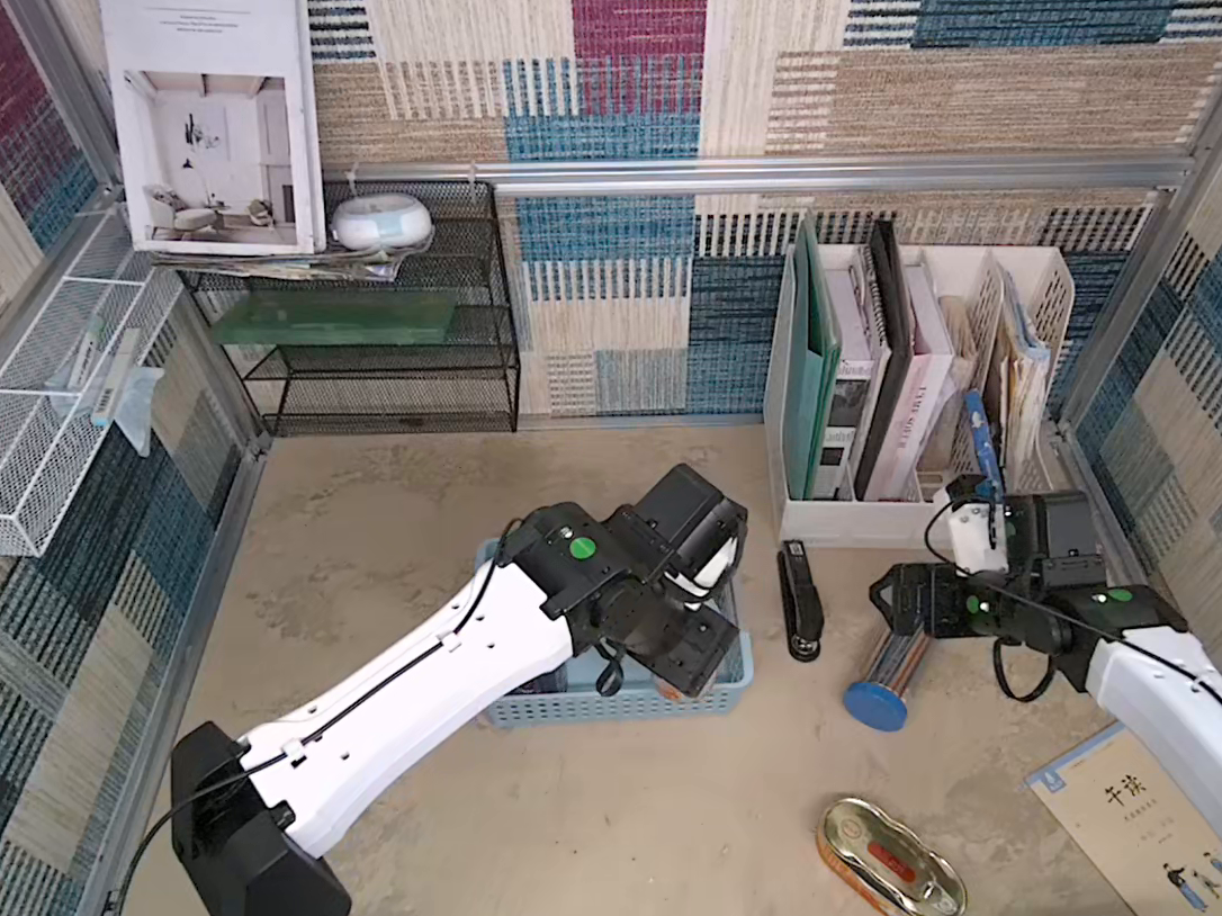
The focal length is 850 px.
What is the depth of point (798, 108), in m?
0.925
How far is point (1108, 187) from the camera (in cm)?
100.1
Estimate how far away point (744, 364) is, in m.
1.212
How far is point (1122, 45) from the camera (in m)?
0.872
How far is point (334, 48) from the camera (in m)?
0.856
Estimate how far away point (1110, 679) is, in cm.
57.2
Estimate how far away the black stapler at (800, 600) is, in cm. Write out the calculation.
Real size ≈ 15.1 cm
Edges: (791, 538), (809, 662)
Size in the image = sqrt((809 - 791)^2 + (662 - 538)^2) = 125 px
Depth = focal length * real size / size in the image = 850 * 15.1 / 125 = 102.7 cm
